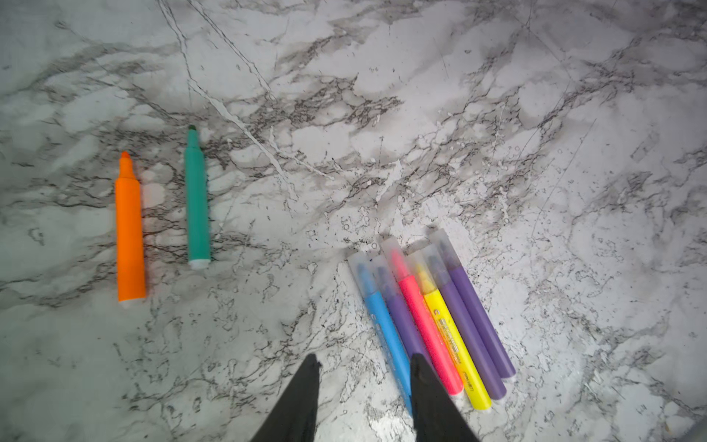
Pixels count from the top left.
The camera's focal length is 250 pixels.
Expressed in the hand's own frame, the displacement to the yellow pen at (475, 389) is 3.6 in to the right, 4.5 in down and 2.4 in forward.
From the fingertips, the distance to the orange pen at (129, 220) comes to 8.5 in.
To aim the arm at the marble, jog it 6.6 in to the right and 2.3 in up.
Measured in the wrist cam image, the green pen at (195, 166)'s vertical distance from the end effector's aim line is 1.4 in up.
To grasp the green pen at (195, 166), the jaws have to slide left.
Ignoring sideways offset, the marble is ahead of the fingertips along the approach axis by 9.3 in.
Distance from the claw tips to the blue pen at (359, 264) is estimated at 4.7 in.
